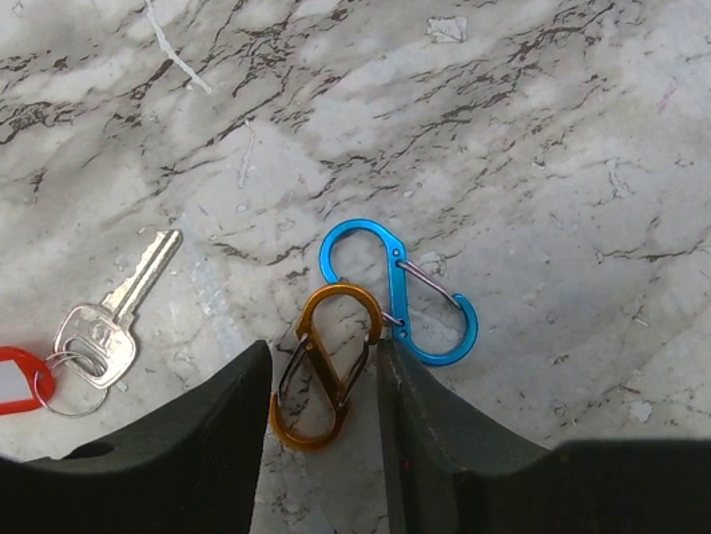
How much distance separates the camera from point x=139, y=438? (Unit: centimetres) A rough figure will do. Tell me briefly.
Answer:
Somewhere near 8 centimeters.
Depth reading at point x=607, y=426? (Unit: centimetres) A rough figure will do. Tell me briefly.
Answer:
Maybe 15 centimeters.
How far is point x=194, y=42 from me, looking through this camera? (Unit: centimetres) A rough figure will do. Tell me briefly.
Answer:
16 centimeters from the camera.
camera to point x=432, y=117 distance pls
(Unit: centimetres) A rough figure will do. Tell me briefly.
Answer:
About 15 centimeters from the camera.
How far away from the viewer does point x=275, y=315 sit? (Unit: centimetres) A rough figure will do. Answer in a sentence.
Answer:
Its depth is about 15 centimeters.
So is point x=283, y=303 further from the camera than 7 centimeters, would you say? Return a boolean.
Answer:
True
